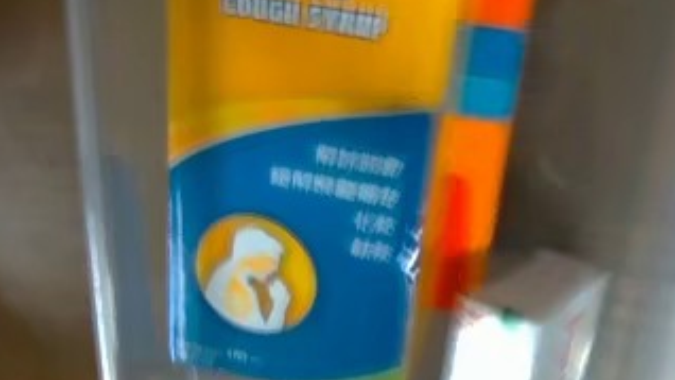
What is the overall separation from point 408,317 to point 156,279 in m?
0.139

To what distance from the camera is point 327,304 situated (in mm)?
154

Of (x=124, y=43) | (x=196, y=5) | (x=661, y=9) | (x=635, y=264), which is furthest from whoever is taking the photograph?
(x=124, y=43)

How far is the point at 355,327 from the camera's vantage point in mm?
154

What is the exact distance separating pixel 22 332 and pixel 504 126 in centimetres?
21.0

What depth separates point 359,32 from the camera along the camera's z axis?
0.134 metres

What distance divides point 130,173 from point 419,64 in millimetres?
151

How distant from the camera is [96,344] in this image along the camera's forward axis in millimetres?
278

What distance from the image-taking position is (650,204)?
0.690ft

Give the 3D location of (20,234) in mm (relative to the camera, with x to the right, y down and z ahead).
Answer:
(-114, 17, 273)

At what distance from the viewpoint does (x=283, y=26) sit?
139 mm

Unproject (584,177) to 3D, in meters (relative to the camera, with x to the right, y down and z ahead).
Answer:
(0.080, -0.004, 0.214)

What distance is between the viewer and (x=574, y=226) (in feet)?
0.717

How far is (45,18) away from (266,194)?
13.8cm

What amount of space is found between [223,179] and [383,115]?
37 millimetres

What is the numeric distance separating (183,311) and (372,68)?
7.2cm

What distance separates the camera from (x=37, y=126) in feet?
0.852

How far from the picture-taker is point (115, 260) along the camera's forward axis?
266mm

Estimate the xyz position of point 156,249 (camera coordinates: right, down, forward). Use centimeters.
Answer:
(-6.4, 2.2, 26.1)

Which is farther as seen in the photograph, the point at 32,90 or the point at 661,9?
the point at 32,90

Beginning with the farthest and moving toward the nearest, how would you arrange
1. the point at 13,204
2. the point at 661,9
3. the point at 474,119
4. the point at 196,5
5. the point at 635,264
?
1. the point at 13,204
2. the point at 635,264
3. the point at 661,9
4. the point at 474,119
5. the point at 196,5

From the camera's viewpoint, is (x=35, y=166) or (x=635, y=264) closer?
(x=635, y=264)
